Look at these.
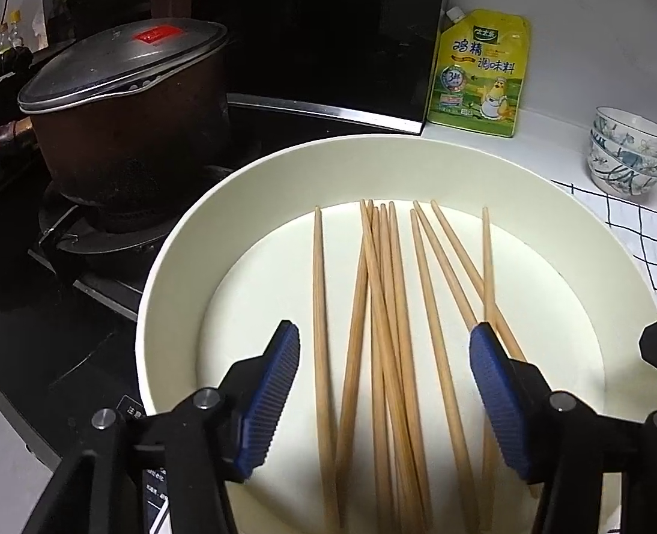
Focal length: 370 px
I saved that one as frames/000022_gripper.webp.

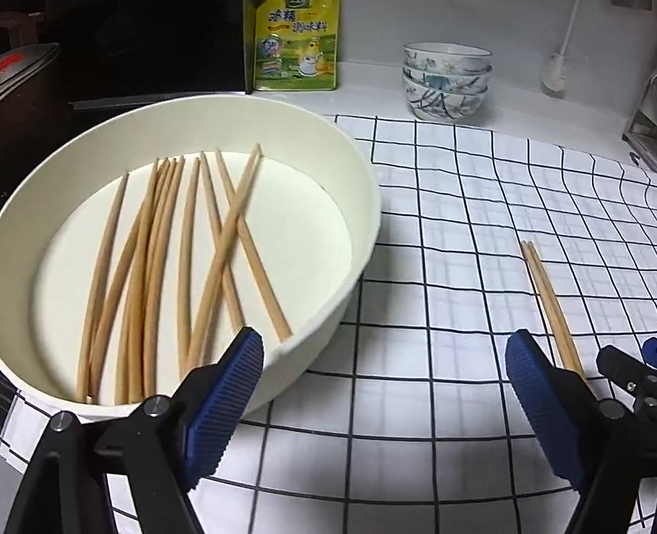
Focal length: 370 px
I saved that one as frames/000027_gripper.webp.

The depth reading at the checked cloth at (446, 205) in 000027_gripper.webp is 33.1 centimetres.
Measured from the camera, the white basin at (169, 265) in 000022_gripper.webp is 18.6 centimetres away.
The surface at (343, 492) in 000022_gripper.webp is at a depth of 15.5 centimetres.
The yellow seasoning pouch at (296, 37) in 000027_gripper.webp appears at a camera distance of 46.5 centimetres.
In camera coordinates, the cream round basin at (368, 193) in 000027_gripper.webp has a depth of 22.0 centimetres.
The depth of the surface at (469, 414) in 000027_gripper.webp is 19.9 centimetres.
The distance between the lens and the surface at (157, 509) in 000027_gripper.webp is 5.1 centimetres.
